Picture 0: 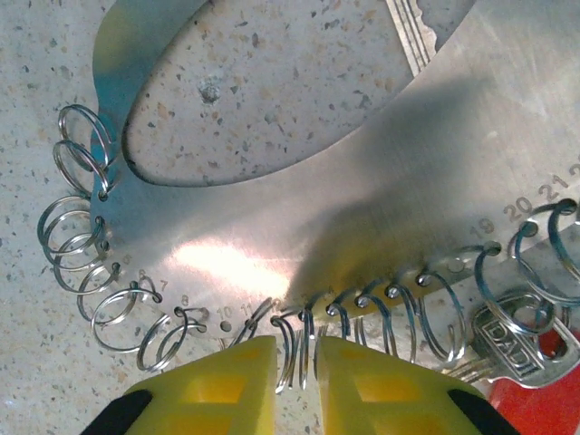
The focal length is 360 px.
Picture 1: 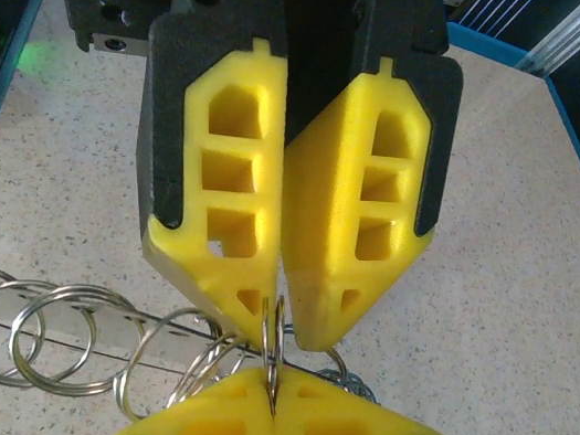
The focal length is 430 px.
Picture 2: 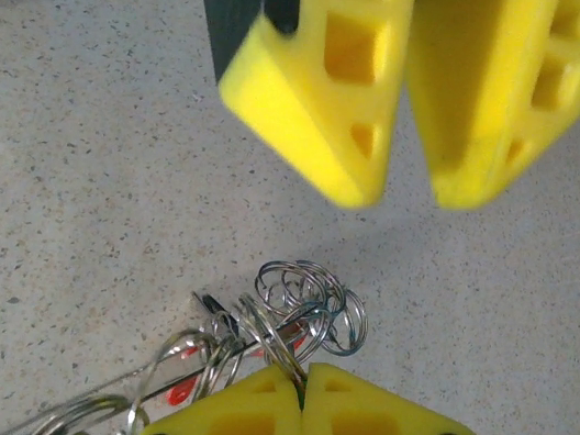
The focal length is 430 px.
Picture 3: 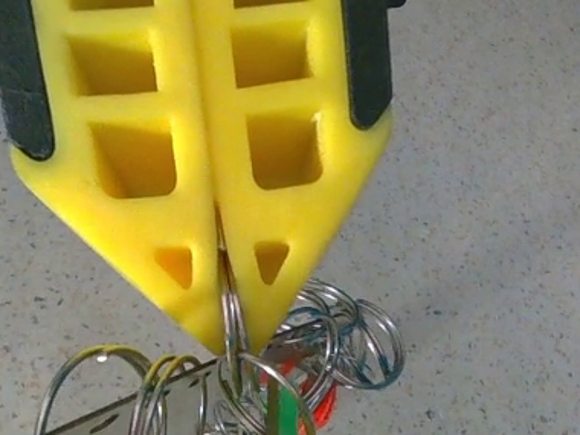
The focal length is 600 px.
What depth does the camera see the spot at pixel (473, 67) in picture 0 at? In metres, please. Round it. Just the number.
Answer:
0.09
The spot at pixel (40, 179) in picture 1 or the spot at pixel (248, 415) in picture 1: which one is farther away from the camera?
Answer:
spot at pixel (40, 179) in picture 1
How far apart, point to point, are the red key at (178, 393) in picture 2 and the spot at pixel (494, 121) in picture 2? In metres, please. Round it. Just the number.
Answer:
0.24
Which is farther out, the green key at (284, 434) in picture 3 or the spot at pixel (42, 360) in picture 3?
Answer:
spot at pixel (42, 360) in picture 3
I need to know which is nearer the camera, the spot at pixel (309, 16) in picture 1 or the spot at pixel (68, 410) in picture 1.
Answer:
spot at pixel (309, 16) in picture 1
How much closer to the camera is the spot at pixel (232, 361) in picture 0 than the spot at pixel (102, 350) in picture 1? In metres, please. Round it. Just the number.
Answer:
0.19
